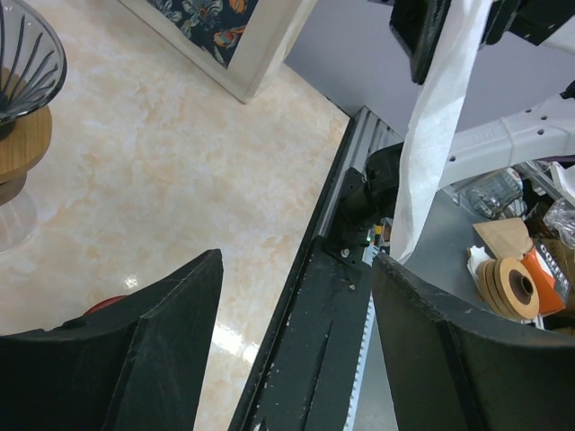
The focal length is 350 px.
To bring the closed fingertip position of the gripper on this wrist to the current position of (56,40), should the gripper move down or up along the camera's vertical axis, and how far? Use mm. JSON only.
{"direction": "up", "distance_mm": 125}

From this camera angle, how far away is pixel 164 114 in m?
0.482

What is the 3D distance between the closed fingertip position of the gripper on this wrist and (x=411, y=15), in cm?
14.6

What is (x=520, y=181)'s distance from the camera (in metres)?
0.804

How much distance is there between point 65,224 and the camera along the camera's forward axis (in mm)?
353

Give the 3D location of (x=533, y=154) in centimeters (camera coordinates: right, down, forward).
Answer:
(29.8, -7.6, 42.9)

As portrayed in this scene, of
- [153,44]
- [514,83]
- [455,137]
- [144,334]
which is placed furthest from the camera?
[514,83]

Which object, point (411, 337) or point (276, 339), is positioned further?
point (276, 339)

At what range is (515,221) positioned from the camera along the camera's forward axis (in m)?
0.796

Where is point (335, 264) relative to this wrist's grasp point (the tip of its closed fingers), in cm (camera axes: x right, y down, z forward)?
(6.4, 5.3, 37.4)

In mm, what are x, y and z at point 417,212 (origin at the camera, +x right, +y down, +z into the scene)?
(39, -1, 110)

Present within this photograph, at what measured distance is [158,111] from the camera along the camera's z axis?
0.478m

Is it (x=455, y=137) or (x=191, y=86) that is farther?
(x=191, y=86)

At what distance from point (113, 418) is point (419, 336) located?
0.235 ft

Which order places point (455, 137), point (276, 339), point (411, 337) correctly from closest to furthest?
point (411, 337) → point (276, 339) → point (455, 137)

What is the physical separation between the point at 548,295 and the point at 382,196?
530mm

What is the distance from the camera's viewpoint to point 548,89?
654mm

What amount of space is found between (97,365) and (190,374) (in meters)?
0.055

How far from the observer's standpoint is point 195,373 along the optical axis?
11.3 centimetres

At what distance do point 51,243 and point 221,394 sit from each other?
0.746 ft

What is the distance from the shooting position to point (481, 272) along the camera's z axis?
2.273ft

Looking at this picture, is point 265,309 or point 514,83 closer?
point 265,309

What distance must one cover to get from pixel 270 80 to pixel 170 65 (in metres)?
0.172

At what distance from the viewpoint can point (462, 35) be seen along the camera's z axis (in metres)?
0.084

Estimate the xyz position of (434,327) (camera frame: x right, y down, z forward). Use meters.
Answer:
(0.032, 0.025, 0.080)

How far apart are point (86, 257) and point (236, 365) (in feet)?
0.635

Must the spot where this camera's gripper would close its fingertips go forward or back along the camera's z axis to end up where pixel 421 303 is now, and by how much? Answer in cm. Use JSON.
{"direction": "back", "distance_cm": 5.9}
